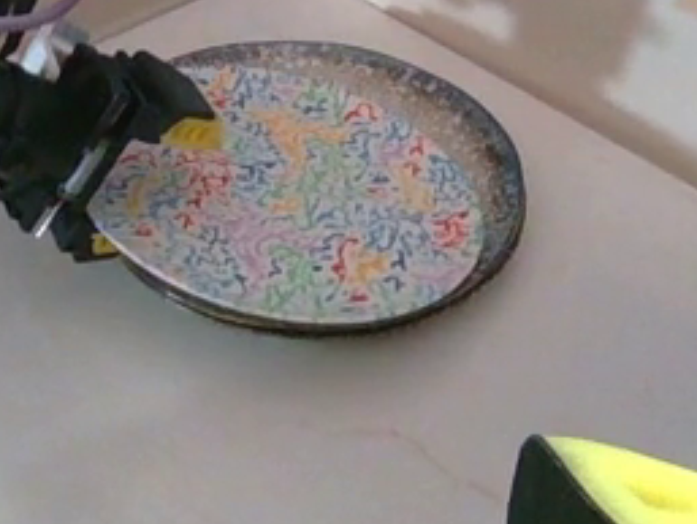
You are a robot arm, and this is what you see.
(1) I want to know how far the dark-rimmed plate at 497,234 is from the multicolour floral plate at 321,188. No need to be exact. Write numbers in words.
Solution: Eleven centimetres.
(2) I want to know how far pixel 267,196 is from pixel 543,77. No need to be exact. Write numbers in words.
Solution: Twenty-five centimetres.
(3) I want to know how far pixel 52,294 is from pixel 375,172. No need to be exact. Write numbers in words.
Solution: Twenty-two centimetres.
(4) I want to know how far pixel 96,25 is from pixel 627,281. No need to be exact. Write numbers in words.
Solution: Forty-nine centimetres.
